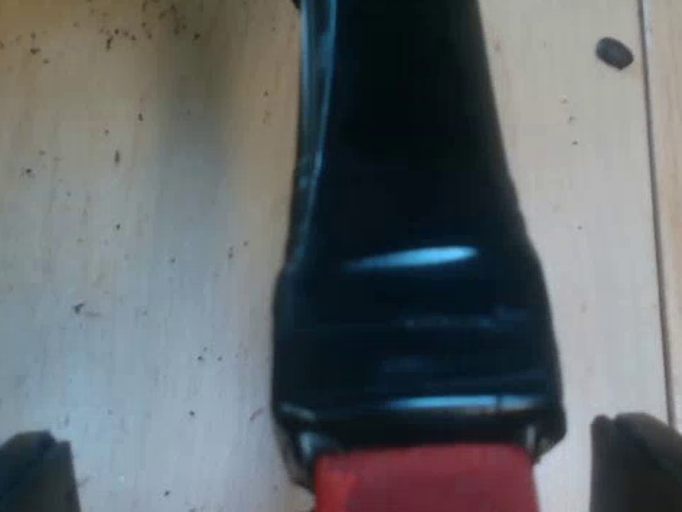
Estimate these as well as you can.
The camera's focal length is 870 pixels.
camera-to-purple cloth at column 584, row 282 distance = Purple cloth not found.
closest to lens, pixel column 636, row 124 or the handle at column 408, row 176 = The handle at column 408, row 176.
farther from lens, pixel column 539, row 475 or pixel column 453, row 241 = Pixel column 539, row 475.
pixel column 237, row 394 distance to camera = 11 in.
